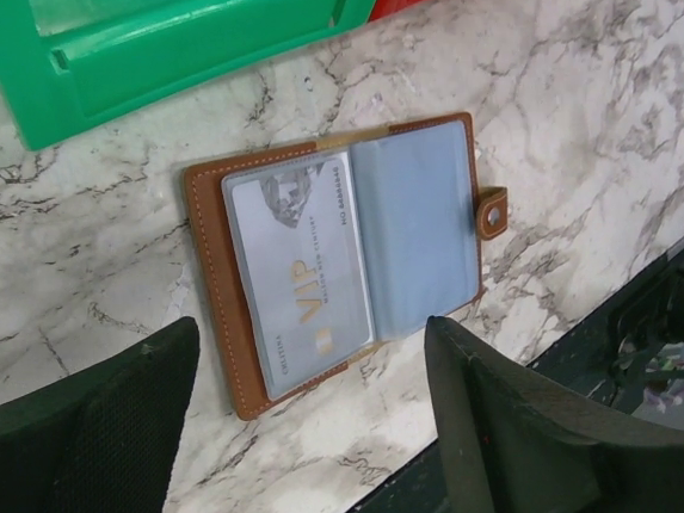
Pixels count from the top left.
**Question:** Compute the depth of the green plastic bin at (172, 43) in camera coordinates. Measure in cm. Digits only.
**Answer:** 13.6

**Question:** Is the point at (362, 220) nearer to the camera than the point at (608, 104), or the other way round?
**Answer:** point at (362, 220)

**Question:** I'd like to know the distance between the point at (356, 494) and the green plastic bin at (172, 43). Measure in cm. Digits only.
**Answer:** 22.9

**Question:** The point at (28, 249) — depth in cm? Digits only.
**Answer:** 15.9

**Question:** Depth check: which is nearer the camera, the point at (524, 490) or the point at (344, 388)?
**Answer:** point at (524, 490)

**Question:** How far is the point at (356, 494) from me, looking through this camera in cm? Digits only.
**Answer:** 26.7

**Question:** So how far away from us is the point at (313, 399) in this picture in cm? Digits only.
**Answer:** 23.9

